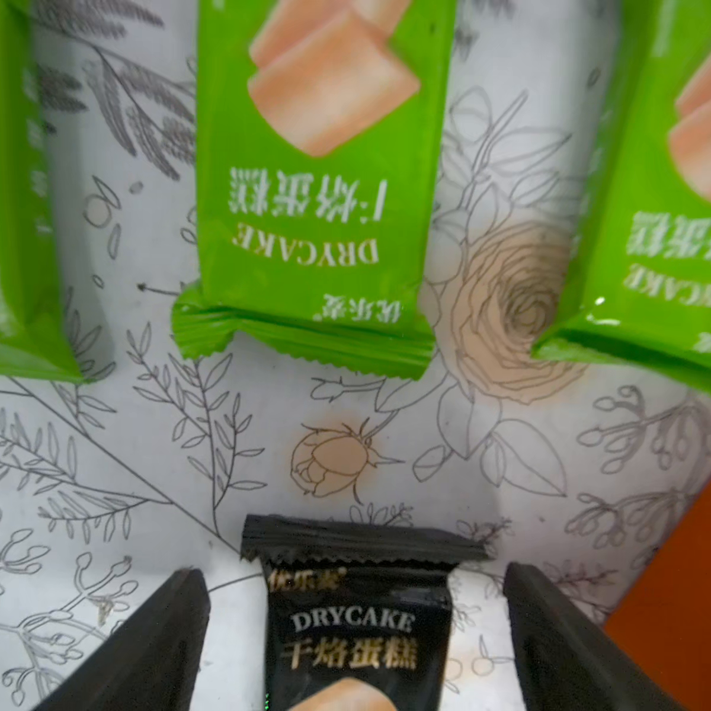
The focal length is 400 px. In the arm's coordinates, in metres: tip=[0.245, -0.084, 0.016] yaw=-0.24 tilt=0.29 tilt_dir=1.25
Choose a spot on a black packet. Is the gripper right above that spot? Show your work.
Black packet: at (358, 634)
Where the gripper would land: (345, 581)
Error right in the image ≈ 0.004 m
Error up in the image ≈ -0.010 m
Image right, in the arm's axes = (cos(yaw), sin(yaw)) = (cos(-0.24), sin(-0.24)) = (0.971, -0.238)
Image up, in the arm's axes = (-sin(yaw), cos(yaw)) = (0.238, 0.971)
Move = error right × image right + error up × image up = 0.004 × (0.971, -0.238) + (-0.010) × (0.238, 0.971) = (0.002, -0.011) m
Target = tip + move = (0.245, -0.084) + (0.002, -0.011) = (0.247, -0.095) m
Distance to move = √(0.002² + (-0.011)²) = 0.011 m
Lined up (within 0.02 m)? 0.011 < 0.02, so yes
